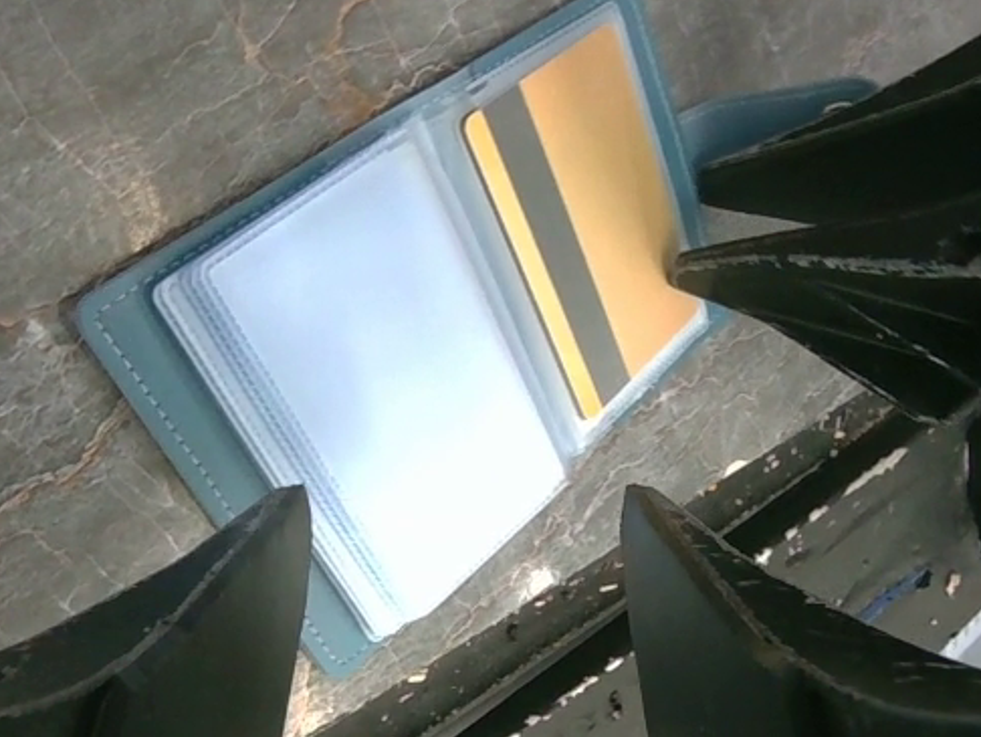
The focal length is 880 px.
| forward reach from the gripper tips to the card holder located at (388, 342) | 0.047 m |
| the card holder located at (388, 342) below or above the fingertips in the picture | above |
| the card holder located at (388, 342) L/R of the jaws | left |
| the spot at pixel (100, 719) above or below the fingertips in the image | below |
